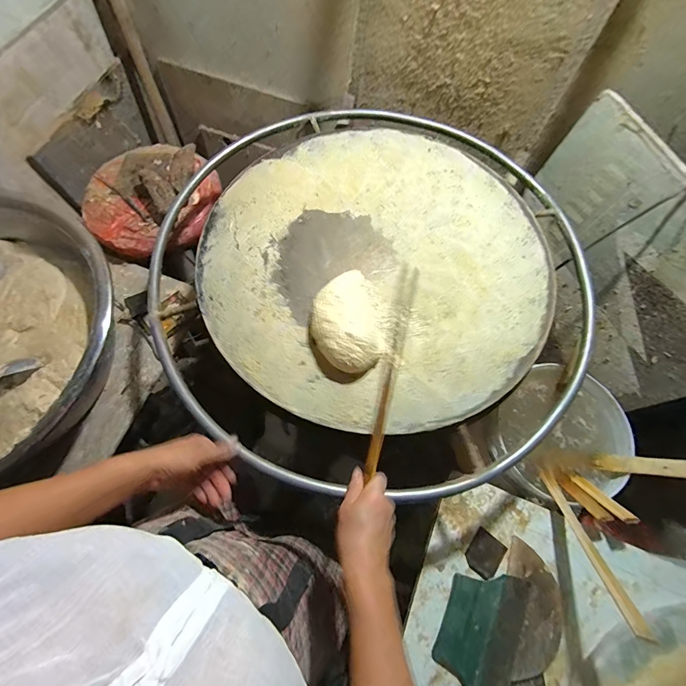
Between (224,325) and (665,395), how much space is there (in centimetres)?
93.5

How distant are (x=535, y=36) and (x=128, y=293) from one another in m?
1.03

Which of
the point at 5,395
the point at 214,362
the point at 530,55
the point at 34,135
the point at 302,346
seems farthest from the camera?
the point at 214,362

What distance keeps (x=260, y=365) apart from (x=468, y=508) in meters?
0.47

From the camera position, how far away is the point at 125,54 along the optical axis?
96.2 cm

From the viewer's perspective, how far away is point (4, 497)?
0.36 m

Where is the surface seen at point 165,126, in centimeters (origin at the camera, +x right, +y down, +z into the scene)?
(-55.6, -67.8, 109.0)

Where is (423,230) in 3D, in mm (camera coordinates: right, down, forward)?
(151, -211, 654)

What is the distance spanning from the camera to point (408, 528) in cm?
100.9

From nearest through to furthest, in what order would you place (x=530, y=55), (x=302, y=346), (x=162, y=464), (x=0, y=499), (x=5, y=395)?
(x=0, y=499) < (x=162, y=464) < (x=302, y=346) < (x=5, y=395) < (x=530, y=55)

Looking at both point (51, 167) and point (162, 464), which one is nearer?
point (162, 464)

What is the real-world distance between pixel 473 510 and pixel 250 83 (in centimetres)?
122.4

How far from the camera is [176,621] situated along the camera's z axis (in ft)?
0.74

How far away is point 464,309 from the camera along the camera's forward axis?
0.60 m

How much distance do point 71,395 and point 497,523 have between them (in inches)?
30.54

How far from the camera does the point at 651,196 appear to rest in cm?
69.2

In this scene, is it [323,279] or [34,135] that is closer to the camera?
[323,279]

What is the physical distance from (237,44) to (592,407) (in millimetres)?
1267

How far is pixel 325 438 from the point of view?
3.917 feet

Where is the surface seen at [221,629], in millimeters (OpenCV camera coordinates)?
(-83, 196, 237)

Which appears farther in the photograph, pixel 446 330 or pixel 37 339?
pixel 37 339

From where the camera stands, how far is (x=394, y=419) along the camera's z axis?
0.53 m

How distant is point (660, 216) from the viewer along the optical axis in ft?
2.24
